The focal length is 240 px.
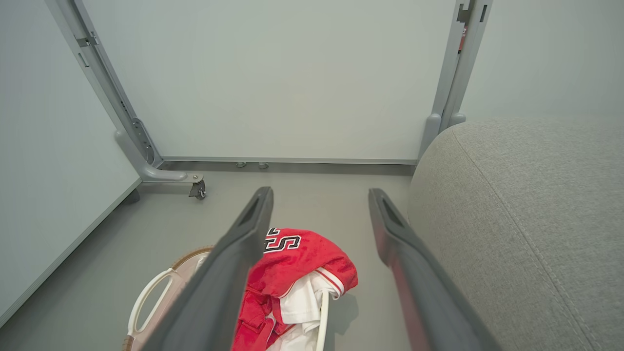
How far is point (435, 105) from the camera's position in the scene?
27.10 inches

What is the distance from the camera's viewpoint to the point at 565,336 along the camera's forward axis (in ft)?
0.607

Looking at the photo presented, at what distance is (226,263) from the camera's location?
74 mm

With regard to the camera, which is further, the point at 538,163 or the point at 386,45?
the point at 386,45

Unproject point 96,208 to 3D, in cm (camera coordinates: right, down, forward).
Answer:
(-63.0, 4.4, 67.3)

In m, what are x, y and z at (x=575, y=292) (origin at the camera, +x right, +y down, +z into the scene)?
(0.230, 0.087, 0.195)

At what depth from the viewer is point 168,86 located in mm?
745

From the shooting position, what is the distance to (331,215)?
29.51 inches

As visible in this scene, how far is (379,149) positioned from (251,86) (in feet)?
1.478

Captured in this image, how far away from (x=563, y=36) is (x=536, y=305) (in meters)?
0.713

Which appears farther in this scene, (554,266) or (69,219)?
(69,219)

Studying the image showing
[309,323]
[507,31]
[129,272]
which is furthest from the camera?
[129,272]

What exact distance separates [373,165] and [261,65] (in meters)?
0.524

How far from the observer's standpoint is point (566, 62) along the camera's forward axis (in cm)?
57.3

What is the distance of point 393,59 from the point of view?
628mm

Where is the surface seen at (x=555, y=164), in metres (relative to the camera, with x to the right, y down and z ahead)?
(0.310, -0.038, 0.294)

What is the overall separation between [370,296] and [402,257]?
1.749 ft

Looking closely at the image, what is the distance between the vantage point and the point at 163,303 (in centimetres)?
43.3

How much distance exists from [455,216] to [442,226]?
0.033 m

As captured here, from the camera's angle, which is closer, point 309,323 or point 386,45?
point 309,323

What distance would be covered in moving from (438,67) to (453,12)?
122 millimetres

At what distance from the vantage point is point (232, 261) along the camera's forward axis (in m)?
0.075

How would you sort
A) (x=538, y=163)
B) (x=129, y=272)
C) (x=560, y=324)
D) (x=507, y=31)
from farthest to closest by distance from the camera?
(x=129, y=272)
(x=507, y=31)
(x=538, y=163)
(x=560, y=324)
